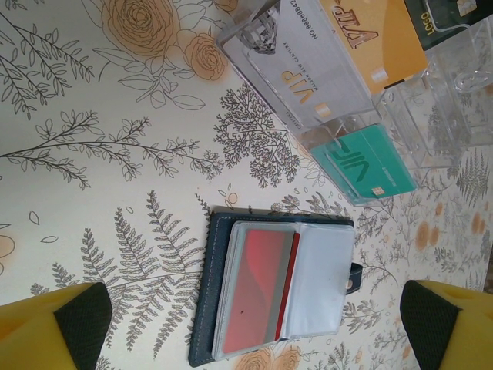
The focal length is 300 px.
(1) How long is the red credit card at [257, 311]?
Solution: roughly 8.6cm
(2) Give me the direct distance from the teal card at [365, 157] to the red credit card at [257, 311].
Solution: roughly 14.2cm
